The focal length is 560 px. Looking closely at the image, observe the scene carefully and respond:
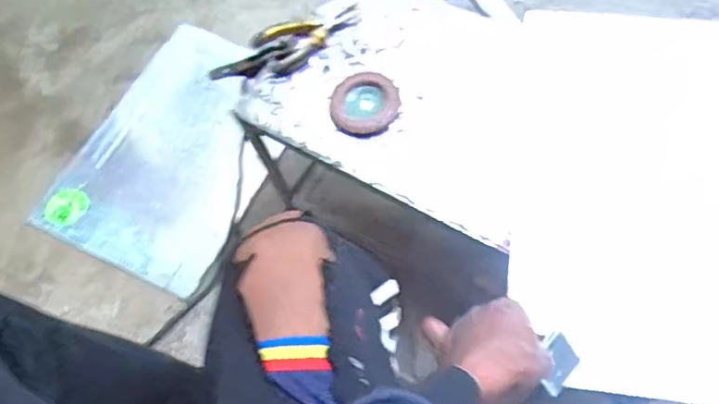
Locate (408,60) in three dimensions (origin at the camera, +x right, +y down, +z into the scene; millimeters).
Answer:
(68, -191, 764)

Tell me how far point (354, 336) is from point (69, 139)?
0.95 meters

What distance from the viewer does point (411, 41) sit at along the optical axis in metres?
0.77

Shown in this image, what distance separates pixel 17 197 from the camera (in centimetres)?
105.6

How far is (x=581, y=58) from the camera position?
76.2 centimetres

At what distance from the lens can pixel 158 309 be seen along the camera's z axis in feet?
3.16

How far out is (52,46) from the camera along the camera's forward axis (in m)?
1.19

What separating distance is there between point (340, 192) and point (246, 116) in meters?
0.31

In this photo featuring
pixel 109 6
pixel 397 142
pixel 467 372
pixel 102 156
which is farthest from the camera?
pixel 109 6

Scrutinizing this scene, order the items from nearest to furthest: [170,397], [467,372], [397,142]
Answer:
1. [467,372]
2. [170,397]
3. [397,142]

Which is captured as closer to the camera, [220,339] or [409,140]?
[220,339]

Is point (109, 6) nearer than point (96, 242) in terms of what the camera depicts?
No

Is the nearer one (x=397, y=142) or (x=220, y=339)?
(x=220, y=339)

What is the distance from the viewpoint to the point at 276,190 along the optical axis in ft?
3.33

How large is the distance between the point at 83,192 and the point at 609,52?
0.92 m

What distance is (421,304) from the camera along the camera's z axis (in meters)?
0.91

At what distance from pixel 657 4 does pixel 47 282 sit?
1292 mm

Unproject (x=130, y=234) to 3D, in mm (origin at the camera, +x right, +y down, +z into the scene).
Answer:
(-409, 60, 1037)

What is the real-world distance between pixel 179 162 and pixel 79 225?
20.8 cm

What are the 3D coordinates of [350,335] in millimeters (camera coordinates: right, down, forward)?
(-6, 96, 400)

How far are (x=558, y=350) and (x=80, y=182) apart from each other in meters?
0.91

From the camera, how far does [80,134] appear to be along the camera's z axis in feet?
3.79

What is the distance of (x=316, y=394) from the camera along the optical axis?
0.37 meters
